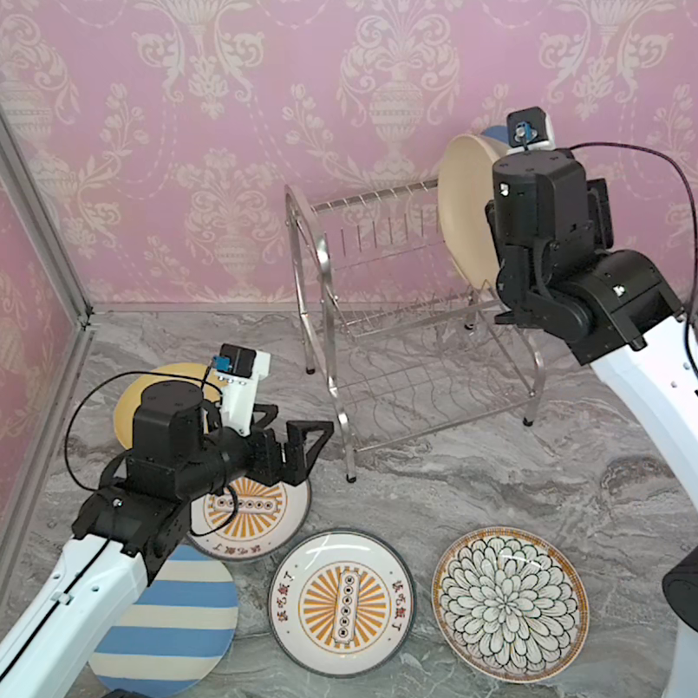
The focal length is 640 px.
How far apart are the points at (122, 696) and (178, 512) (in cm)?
26.1
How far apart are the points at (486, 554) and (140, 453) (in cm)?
53.4
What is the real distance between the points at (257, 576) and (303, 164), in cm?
63.5
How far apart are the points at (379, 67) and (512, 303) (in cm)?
53.0
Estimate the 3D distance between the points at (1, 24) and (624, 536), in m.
1.130
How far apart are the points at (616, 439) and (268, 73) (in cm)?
78.2
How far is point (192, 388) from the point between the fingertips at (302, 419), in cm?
18.6
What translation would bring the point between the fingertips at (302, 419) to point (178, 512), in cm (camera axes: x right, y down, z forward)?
-9.5, 6.9, -19.5
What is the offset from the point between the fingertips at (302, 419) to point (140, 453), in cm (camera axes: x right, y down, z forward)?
-13.2, 1.7, -18.6
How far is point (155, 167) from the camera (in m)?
1.041
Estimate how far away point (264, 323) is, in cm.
122.3
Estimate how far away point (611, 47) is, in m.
0.890
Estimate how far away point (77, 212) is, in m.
1.113
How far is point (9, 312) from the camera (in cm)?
104.4
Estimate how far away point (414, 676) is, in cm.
82.2
